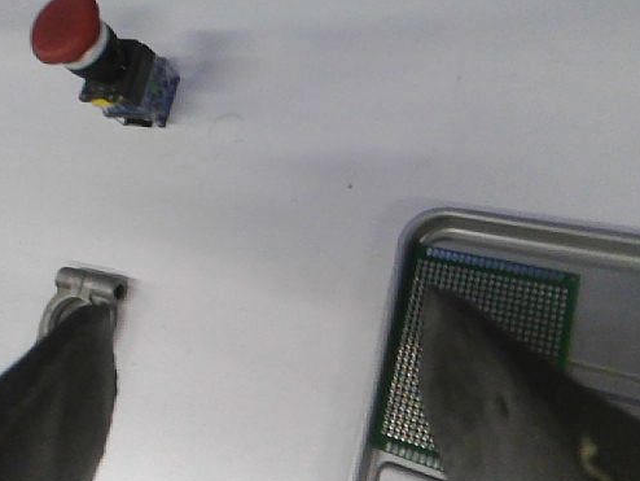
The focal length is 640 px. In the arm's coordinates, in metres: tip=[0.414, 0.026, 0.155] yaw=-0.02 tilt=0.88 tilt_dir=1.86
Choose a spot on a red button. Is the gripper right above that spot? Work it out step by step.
Red button: pixel (66, 26)
Spot straight below the gripper: (405, 419)
Error right in the picture ≈ -0.123 m
Error up in the picture ≈ 0.169 m
Picture right, in the arm's axes = (cos(yaw), sin(yaw)) = (cos(-0.02), sin(-0.02)) = (1.000, -0.020)
Picture up, in the arm's axes = (-sin(yaw), cos(yaw)) = (0.020, 1.000)
Move = error right × picture right + error up × picture up = -0.123 × (1.000, -0.020) + 0.169 × (0.020, 1.000) = (-0.120, 0.171) m
New position = tip + move = (0.414, 0.026) + (-0.120, 0.171) = (0.294, 0.197) m
Length of the move = √((-0.120)² + 0.171²) = 0.209 m
Lined up (within 0.02 m)? 0.209 ≥ 0.02, so no
